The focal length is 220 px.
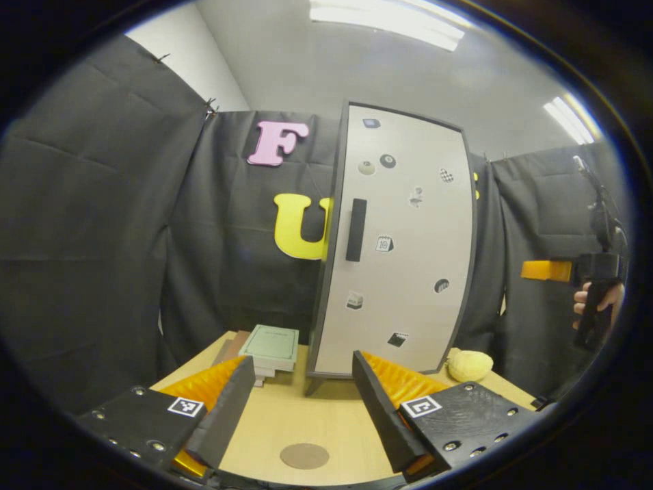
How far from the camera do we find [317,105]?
229.9 cm

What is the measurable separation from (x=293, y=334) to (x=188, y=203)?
0.827m

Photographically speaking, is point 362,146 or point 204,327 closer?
point 362,146

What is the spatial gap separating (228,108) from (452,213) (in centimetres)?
254.0

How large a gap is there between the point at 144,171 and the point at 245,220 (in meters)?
0.550

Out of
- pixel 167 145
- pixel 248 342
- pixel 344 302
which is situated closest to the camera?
pixel 344 302

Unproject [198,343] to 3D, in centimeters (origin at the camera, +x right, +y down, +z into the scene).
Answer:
(-61.9, 56.1, 83.9)

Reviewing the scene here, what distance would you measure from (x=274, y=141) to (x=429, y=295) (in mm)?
1067

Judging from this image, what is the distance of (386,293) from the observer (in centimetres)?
48.0

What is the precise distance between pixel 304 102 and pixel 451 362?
3.151 m

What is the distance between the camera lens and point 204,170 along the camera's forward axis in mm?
903

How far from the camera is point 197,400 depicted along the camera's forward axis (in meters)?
0.067

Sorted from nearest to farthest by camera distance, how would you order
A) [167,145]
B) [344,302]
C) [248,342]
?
[344,302] < [248,342] < [167,145]

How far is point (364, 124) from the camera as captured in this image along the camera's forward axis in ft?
1.641

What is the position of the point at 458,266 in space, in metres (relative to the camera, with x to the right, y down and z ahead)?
(0.348, 0.061, 0.494)

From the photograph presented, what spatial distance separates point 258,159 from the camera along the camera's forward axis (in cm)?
98.8

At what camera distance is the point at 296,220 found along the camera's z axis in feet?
3.099

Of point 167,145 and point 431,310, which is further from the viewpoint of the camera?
point 167,145

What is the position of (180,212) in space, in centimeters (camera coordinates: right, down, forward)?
(-69.6, -18.4, 87.0)

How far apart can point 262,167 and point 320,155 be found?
0.299 metres

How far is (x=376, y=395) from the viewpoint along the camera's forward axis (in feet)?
0.282

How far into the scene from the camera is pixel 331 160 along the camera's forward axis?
1.035 metres

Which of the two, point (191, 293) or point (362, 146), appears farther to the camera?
point (191, 293)
